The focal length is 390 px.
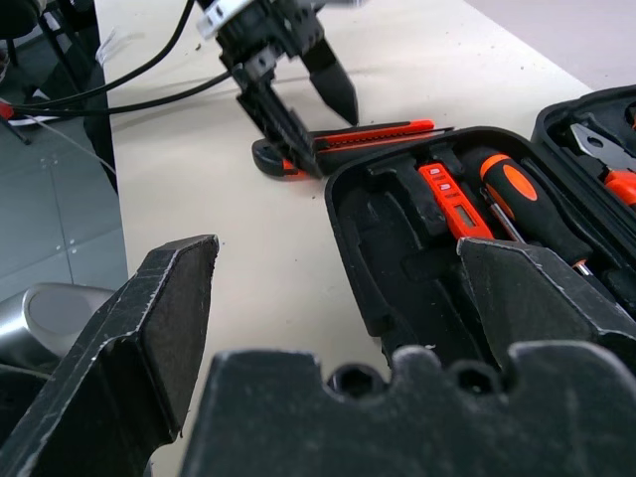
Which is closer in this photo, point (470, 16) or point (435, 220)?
point (435, 220)

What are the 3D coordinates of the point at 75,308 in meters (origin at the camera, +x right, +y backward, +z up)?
(-0.238, -0.394, -0.073)

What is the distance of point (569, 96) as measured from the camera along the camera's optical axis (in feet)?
0.997

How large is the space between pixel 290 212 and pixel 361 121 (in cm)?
10.5

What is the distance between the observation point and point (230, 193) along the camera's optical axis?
276 mm

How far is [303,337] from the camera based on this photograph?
20.8 centimetres

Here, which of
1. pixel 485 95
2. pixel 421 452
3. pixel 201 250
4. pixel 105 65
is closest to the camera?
pixel 421 452

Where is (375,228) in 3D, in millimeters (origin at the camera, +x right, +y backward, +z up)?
(38, -236, 5)

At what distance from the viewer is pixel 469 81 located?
0.330m

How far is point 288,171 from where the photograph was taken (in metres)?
0.279

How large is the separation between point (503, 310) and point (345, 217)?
0.160 metres

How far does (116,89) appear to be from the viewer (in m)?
0.361

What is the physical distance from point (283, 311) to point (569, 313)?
0.168m

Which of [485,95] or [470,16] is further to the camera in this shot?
[470,16]

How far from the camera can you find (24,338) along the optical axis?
362 mm

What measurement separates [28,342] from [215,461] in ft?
1.364

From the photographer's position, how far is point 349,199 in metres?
0.248

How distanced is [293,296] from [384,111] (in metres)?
0.176

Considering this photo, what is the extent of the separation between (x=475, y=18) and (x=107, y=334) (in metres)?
0.449

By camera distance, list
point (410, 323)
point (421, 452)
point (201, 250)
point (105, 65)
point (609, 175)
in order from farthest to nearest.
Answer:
point (105, 65) > point (609, 175) > point (410, 323) > point (201, 250) > point (421, 452)

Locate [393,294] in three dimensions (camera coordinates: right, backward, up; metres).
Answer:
(0.042, -0.206, -0.031)

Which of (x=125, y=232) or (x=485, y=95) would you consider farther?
(x=485, y=95)

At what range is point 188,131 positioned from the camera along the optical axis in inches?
12.57
